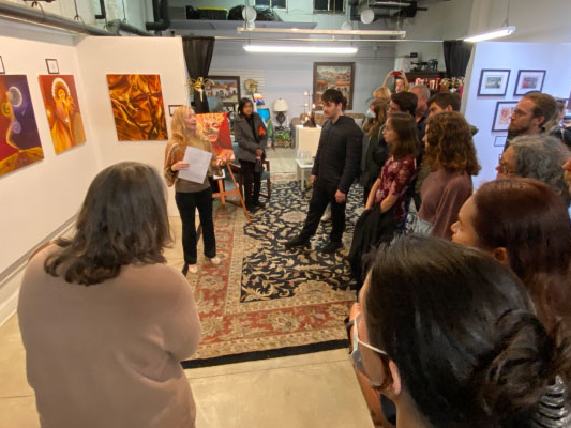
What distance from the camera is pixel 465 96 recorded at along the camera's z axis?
214 inches

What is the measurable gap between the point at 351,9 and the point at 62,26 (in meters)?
8.43

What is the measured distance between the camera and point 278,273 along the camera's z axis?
146 inches

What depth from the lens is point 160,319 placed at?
1075mm

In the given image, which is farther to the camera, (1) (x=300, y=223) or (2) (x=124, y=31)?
(2) (x=124, y=31)

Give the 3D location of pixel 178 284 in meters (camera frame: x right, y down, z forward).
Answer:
(-0.35, 0.23, 1.12)

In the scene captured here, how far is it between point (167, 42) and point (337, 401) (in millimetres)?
4724

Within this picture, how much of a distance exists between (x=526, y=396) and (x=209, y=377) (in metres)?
2.30

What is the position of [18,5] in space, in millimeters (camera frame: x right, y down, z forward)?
(-2271, -1778, 2953)

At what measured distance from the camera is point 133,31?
21.4 feet

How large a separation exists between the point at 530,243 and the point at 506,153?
1.08m

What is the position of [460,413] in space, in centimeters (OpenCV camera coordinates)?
(29, 33, 55)

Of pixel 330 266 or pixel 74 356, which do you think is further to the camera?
pixel 330 266

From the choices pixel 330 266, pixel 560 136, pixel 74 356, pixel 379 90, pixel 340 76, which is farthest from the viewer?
pixel 340 76

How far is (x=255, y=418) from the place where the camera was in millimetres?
2112

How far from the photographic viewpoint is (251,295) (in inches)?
131

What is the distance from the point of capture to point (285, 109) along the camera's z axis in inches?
427

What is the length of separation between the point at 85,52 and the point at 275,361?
15.1ft

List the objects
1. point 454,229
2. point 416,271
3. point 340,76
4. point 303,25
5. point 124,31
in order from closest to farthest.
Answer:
point 416,271, point 454,229, point 124,31, point 303,25, point 340,76

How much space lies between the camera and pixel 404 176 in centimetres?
271

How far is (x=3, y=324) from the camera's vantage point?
3.03 m

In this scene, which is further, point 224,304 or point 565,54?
point 565,54

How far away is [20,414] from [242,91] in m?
10.1
